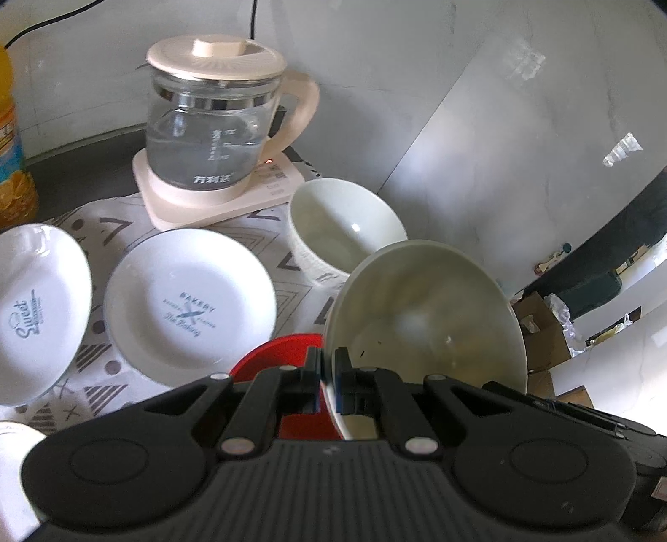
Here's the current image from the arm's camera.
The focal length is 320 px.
| camera-to-spot at pixel (133, 168) distance (cm) | 35 |
| the spot at pixel (211, 131) → the spot at pixel (408, 419) length (cm) | 30 |
| depth of the spot at pixel (439, 336) (cm) | 23 |
